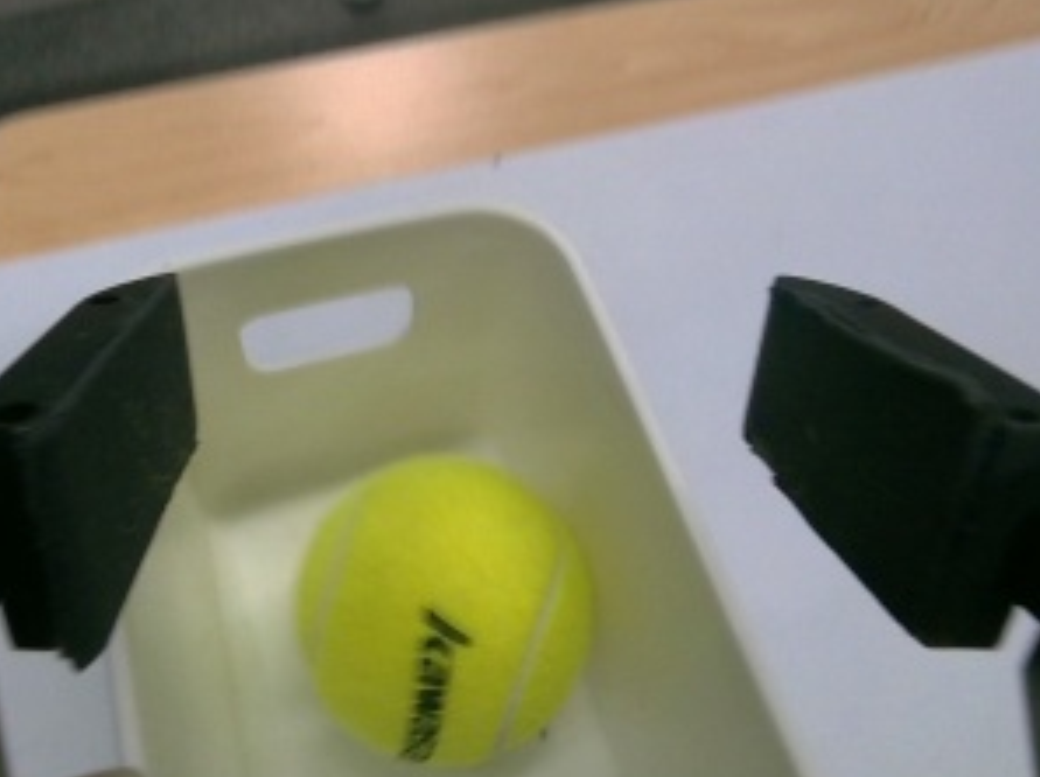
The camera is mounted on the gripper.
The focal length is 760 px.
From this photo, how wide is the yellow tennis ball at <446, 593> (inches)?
2.4 in.
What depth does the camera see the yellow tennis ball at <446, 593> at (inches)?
5.8 in.
